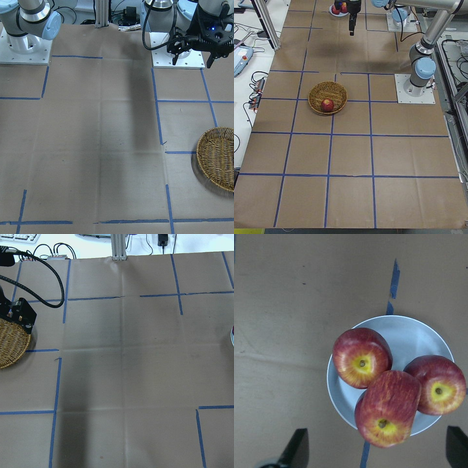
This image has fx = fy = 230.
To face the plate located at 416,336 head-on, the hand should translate 7.0 cm to the right and 6.4 cm up.
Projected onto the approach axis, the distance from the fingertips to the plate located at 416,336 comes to 16.8 cm.
